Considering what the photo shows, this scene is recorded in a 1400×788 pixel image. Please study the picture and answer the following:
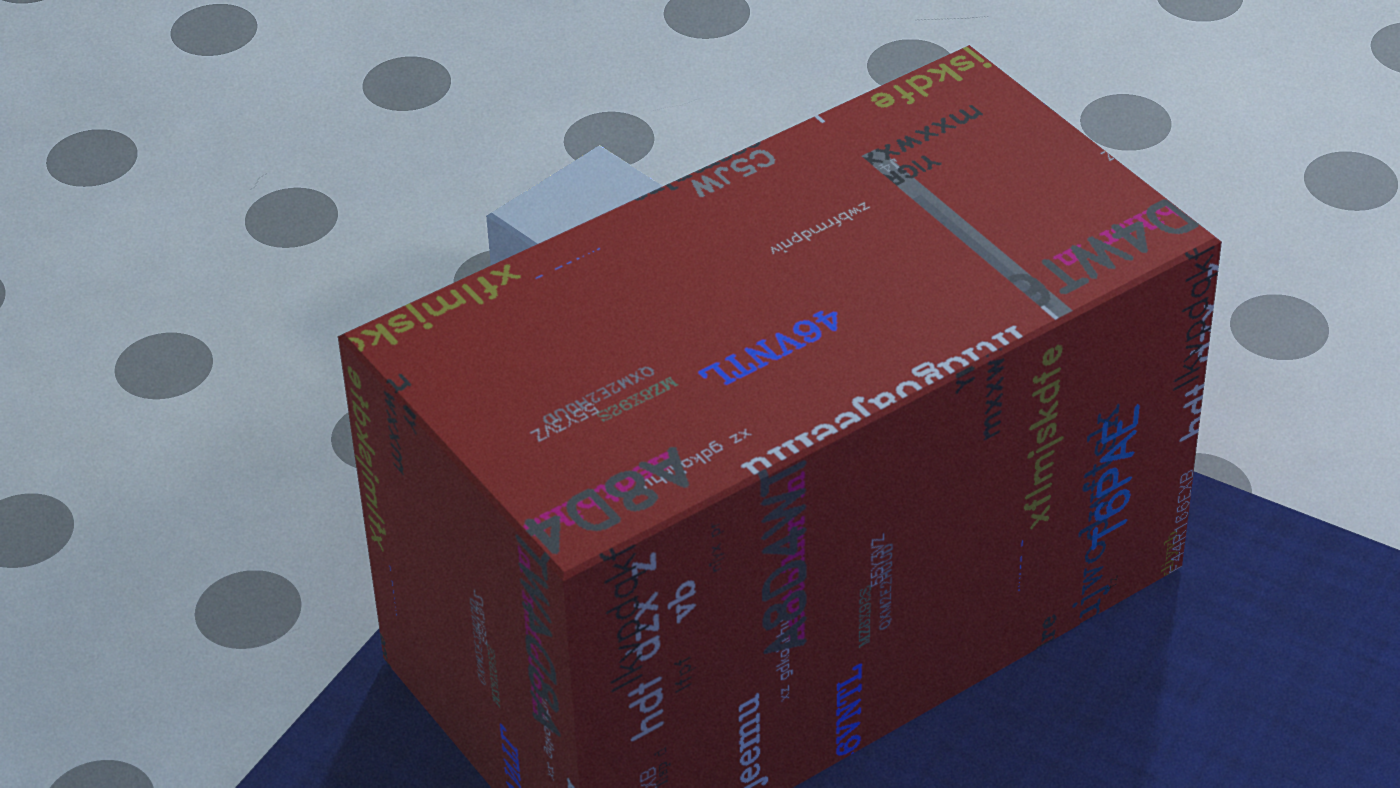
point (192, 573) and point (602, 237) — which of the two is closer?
point (602, 237)

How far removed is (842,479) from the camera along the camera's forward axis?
0.47m

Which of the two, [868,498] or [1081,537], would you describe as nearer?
[868,498]

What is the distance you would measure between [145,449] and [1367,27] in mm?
280

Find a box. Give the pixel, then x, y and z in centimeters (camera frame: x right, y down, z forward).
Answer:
(784, 443), at (1.3, 0.7, 46.3)

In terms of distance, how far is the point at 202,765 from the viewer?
52.4cm

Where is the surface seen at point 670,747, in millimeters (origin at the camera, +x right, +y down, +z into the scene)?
(-5, 56, 486)

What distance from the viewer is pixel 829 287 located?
489 mm

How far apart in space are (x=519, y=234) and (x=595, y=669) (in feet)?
0.44

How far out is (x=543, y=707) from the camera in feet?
1.56

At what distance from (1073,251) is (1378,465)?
107mm

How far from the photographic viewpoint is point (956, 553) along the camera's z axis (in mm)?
502

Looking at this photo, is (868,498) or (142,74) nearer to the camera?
(868,498)

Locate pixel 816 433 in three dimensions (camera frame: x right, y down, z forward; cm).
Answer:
(1.8, 0.6, 46.5)

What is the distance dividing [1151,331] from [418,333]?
0.390 feet

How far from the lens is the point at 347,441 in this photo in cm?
58.1

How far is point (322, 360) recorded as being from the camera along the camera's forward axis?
0.60 m

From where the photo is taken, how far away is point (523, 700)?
0.48 m
